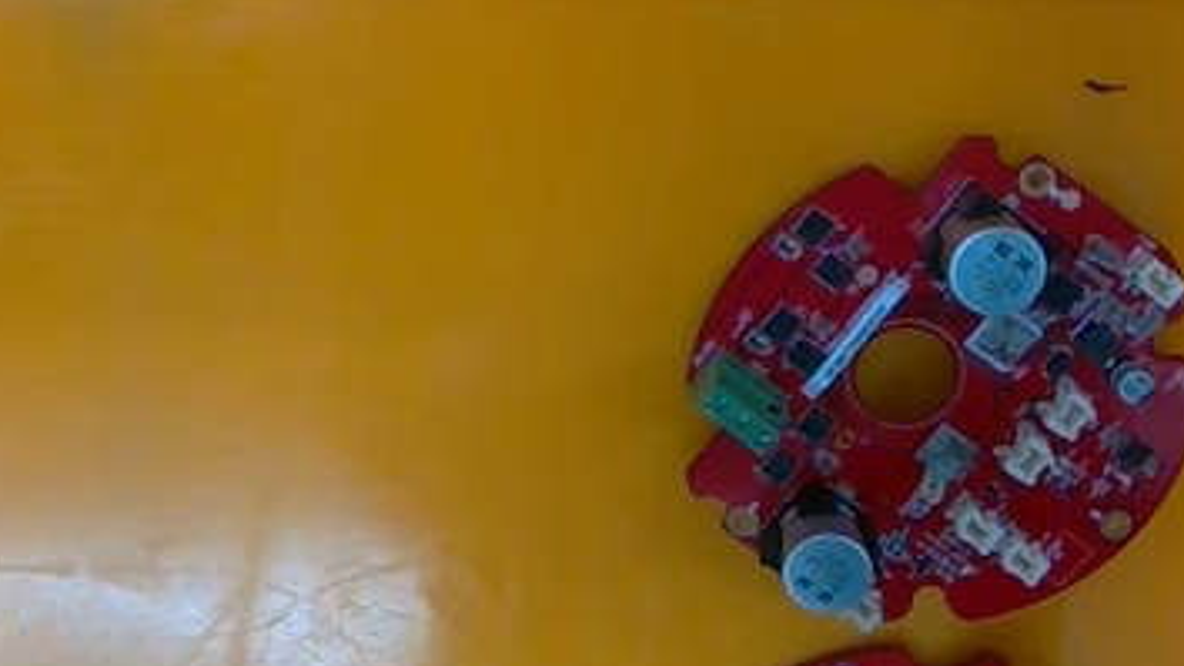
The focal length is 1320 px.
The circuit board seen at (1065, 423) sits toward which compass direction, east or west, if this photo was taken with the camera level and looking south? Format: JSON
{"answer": "west"}
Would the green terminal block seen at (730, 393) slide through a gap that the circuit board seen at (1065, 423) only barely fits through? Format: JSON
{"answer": "yes"}
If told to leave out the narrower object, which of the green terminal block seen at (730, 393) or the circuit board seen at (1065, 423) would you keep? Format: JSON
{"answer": "the circuit board"}
